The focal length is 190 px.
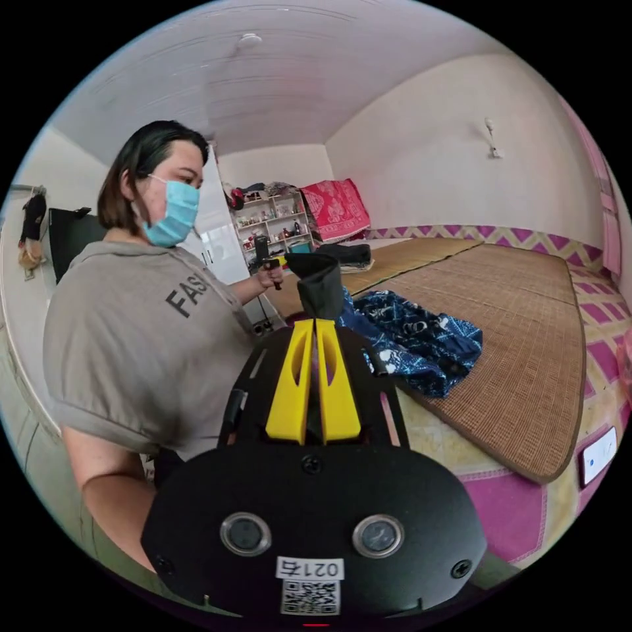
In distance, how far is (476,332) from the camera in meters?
0.363

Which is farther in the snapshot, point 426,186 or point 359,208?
point 359,208

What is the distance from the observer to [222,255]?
6.791ft

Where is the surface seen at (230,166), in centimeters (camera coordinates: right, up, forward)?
(-135.4, 244.2, 207.2)

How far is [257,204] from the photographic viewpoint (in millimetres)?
2356

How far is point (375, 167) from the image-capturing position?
1961 mm

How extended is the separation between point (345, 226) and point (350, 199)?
0.475 m

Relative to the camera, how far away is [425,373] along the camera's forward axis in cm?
32.4

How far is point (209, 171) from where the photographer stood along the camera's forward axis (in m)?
1.555

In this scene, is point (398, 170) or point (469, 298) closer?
point (469, 298)

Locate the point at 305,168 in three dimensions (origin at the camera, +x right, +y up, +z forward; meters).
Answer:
(-0.224, 2.667, 2.510)

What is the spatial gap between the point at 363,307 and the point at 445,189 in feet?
6.284

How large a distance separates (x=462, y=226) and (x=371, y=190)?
1482 millimetres

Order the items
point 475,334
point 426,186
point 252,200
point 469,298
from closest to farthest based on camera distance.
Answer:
point 475,334 → point 469,298 → point 426,186 → point 252,200

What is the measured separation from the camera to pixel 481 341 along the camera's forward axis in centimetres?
33.6

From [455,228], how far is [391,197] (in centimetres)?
101.6

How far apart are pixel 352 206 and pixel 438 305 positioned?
8.745 feet

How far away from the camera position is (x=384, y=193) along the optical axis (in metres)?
2.112

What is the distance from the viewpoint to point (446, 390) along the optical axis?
27.8 centimetres

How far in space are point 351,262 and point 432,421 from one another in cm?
102.5

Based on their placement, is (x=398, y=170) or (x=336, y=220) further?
(x=336, y=220)

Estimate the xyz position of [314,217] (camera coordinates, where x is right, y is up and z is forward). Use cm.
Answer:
(-5.8, 157.9, 247.8)

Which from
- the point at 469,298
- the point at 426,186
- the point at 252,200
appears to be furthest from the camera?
the point at 252,200
